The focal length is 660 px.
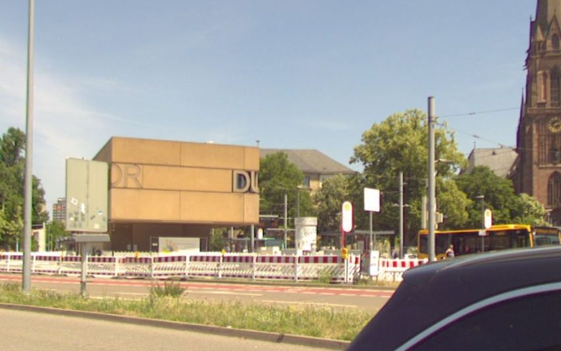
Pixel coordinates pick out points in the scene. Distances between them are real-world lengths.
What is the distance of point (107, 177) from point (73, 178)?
1.04m

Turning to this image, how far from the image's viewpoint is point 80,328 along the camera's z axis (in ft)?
36.5

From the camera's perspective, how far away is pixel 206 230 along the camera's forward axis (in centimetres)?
4365

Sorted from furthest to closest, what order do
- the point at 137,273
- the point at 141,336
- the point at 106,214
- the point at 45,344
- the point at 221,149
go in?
the point at 221,149
the point at 137,273
the point at 106,214
the point at 141,336
the point at 45,344

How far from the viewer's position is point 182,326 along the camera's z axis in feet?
34.5

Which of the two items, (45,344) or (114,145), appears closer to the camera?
(45,344)

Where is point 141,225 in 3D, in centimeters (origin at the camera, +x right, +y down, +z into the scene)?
(-881, 302, 4036)

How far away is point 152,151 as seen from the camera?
38.8m

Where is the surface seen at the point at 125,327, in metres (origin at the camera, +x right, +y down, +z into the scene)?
(-2.75, 2.56, 11.24)

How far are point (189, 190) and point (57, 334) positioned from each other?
29.1m

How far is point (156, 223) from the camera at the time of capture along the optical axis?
38.4m

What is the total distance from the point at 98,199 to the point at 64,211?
105cm

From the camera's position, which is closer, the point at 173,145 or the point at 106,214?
the point at 106,214

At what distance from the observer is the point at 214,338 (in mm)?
9824

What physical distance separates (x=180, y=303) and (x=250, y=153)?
90.3ft

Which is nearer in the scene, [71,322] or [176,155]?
[71,322]

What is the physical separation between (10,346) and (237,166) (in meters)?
31.7

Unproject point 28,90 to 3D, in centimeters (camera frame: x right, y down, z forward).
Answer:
(-646, -209, 1668)

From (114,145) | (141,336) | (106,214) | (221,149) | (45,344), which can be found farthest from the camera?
(221,149)

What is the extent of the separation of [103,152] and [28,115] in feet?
81.5

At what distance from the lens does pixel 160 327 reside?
10822 millimetres

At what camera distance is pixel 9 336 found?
10168 mm

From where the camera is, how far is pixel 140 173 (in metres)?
38.3
